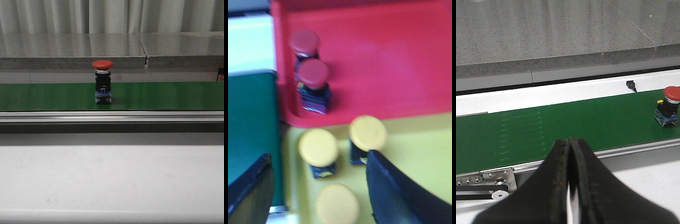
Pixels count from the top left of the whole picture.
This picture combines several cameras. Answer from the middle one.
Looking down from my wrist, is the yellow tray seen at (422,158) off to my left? no
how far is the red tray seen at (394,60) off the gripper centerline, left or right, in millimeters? 118mm right
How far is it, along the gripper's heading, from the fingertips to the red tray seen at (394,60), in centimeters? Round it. approximately 27cm
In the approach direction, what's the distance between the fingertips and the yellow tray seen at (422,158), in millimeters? approximately 160mm
